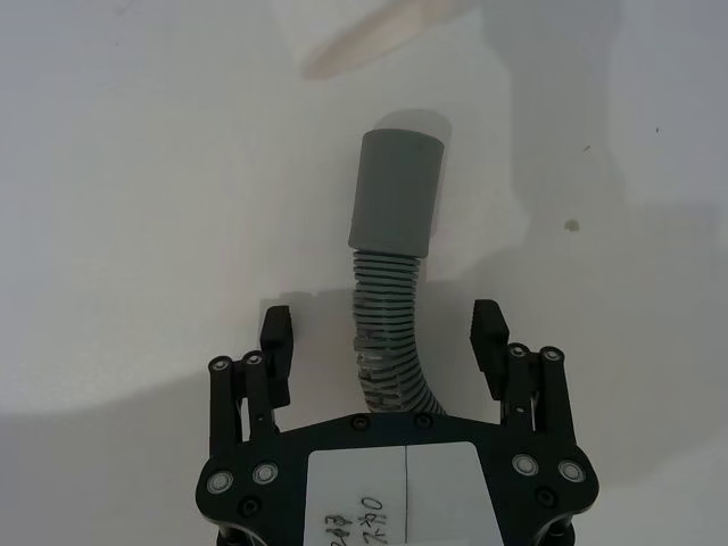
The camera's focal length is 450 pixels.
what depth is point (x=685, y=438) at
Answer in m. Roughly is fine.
0.17
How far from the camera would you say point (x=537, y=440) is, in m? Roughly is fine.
0.11
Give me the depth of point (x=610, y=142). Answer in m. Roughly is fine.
0.16
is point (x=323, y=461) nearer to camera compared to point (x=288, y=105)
yes
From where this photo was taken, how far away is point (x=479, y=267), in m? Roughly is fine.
0.17
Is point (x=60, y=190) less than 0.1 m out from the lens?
no
